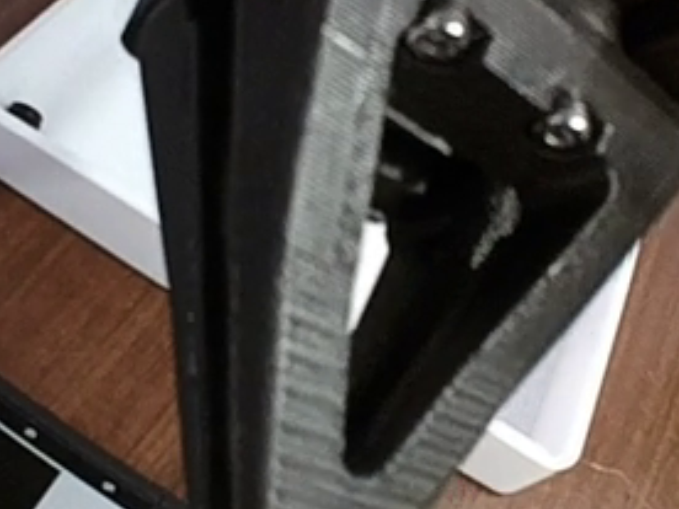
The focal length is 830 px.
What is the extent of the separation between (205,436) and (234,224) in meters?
0.027

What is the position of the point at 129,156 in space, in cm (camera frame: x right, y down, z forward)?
(-8.8, -4.1, 33.8)

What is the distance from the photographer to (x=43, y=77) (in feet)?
1.122

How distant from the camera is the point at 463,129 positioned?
0.100 m

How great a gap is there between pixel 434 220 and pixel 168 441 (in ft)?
0.657

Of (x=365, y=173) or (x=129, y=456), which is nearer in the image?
(x=365, y=173)

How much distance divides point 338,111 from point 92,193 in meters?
0.226

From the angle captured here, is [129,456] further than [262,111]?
Yes

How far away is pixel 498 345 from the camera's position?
98 millimetres

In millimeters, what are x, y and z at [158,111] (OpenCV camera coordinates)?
(-26, -20, 114)

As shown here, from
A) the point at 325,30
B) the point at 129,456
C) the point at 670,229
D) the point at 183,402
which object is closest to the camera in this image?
the point at 325,30

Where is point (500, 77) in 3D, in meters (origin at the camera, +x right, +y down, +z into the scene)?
(0.018, -0.020, 0.091)

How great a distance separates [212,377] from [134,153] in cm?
25.9

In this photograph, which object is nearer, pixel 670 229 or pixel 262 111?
pixel 262 111

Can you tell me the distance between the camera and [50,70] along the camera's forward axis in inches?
13.57

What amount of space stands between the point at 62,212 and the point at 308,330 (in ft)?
0.824

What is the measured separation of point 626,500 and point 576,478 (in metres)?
0.027

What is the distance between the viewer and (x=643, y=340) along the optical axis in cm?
38.8

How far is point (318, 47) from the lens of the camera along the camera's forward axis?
0.262 ft

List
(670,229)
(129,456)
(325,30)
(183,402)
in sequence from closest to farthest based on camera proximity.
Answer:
1. (325,30)
2. (183,402)
3. (129,456)
4. (670,229)

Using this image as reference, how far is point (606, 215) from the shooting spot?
0.101m

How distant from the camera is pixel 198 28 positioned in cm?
10.8

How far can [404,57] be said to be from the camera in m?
0.091
